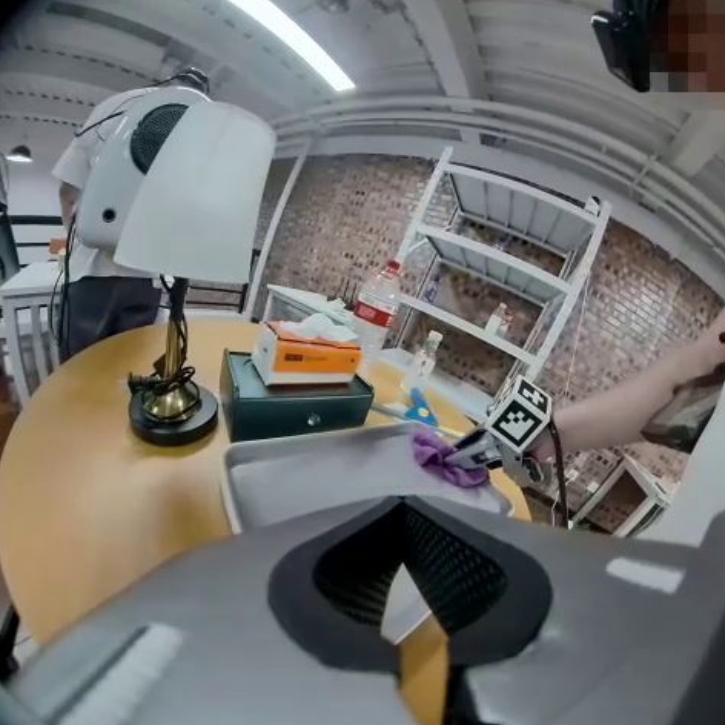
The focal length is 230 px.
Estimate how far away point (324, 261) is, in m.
2.21
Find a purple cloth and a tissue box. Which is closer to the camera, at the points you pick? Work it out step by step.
Purple cloth: pixel (430, 449), depth ≈ 38.9 cm
Tissue box: pixel (288, 358), depth ≈ 31.2 cm
Depths: 31.2 < 38.9
Answer: tissue box
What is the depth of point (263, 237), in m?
2.56
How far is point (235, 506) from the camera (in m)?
0.18
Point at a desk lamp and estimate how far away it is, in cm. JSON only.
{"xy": [201, 229], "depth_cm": 15.0}
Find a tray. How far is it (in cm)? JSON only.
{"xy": [274, 481], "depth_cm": 24.7}
